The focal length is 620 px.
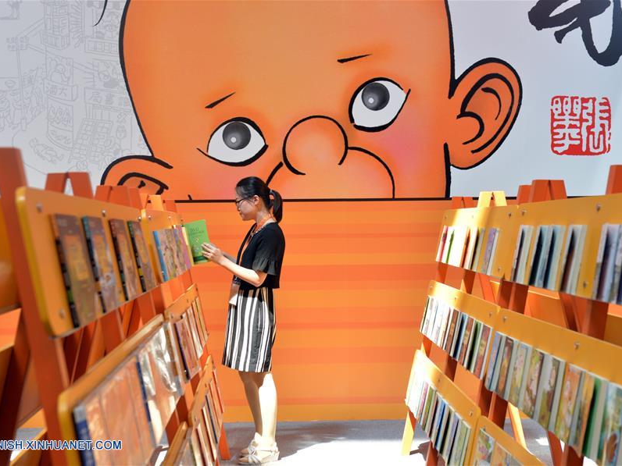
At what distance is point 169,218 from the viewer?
2.63 meters

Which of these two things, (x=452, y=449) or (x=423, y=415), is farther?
(x=423, y=415)

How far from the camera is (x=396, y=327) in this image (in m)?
4.17

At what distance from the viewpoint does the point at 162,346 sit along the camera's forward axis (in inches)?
79.4

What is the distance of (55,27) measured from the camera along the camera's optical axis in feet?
13.1

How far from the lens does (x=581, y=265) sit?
1.67 meters

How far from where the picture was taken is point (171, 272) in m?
2.38

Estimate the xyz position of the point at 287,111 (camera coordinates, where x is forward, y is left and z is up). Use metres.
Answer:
(4.09, 0.16, 0.80)

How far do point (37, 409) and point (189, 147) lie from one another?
235 cm

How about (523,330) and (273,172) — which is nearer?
(523,330)

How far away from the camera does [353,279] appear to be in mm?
4144

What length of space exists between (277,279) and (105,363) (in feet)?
6.45

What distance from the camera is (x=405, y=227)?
163 inches

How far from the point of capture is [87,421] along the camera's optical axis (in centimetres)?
127

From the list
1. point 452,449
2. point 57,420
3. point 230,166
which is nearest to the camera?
point 57,420

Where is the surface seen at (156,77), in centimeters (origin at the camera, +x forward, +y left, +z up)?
(405, 100, 101)

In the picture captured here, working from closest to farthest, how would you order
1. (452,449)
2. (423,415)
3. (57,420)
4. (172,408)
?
(57,420)
(172,408)
(452,449)
(423,415)

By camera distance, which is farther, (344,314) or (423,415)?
(344,314)

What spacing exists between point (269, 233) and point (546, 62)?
225 centimetres

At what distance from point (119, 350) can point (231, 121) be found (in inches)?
105

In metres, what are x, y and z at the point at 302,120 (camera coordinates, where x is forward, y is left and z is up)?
(4.09, 0.06, 0.74)

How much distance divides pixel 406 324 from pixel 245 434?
1.26 metres

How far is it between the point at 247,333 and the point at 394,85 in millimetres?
1901
